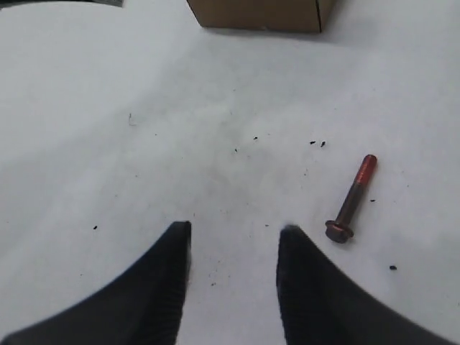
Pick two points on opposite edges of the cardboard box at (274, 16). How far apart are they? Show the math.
Actual size ≈ 14.7 cm
Edge pixels: (195, 16), (328, 16)
Size in pixels = 328 - 195 = 133 px
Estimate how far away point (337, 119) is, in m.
0.305
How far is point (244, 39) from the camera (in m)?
0.384
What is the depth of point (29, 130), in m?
0.434
